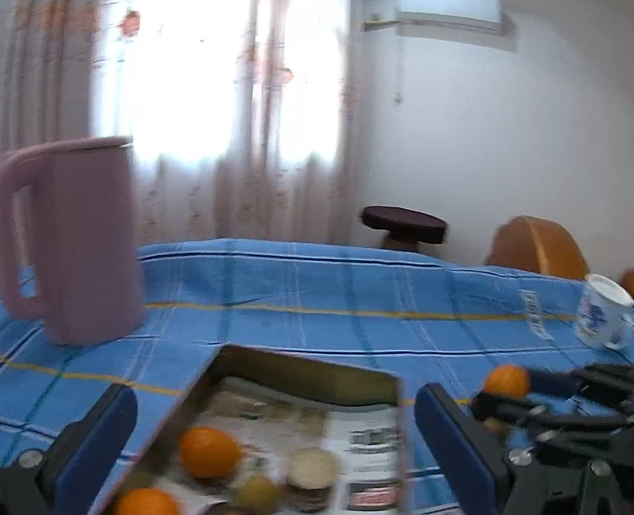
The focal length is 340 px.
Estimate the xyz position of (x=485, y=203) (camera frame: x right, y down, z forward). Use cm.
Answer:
(129.7, -43.6, 234.1)

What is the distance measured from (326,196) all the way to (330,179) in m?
0.131

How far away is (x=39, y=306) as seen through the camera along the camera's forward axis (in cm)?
24.6

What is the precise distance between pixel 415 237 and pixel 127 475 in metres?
2.168

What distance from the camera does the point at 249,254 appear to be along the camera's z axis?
44.6 centimetres

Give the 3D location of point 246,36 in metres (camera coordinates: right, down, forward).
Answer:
(-0.264, -0.953, 1.191)

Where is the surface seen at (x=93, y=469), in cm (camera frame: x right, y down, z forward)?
(-5.9, 5.7, 6.2)

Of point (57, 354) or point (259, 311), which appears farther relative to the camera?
point (259, 311)

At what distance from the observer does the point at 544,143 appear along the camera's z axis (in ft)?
6.643

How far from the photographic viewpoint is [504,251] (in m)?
1.793

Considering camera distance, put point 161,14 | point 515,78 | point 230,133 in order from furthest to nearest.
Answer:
1. point 515,78
2. point 230,133
3. point 161,14

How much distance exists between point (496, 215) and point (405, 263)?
7.425 ft

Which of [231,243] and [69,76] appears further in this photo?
[69,76]

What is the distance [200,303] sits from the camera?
1.308 ft

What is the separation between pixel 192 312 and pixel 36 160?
9.89 inches

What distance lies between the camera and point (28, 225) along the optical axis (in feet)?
0.795

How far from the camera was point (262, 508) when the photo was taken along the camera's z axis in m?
0.152

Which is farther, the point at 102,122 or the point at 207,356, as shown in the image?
the point at 102,122

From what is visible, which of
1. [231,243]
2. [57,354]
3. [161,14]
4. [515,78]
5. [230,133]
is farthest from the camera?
[515,78]

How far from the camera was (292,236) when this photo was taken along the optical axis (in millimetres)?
1934

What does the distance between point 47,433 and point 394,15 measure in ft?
10.015

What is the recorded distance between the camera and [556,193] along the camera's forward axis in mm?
2075

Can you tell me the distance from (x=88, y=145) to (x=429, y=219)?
2243 mm
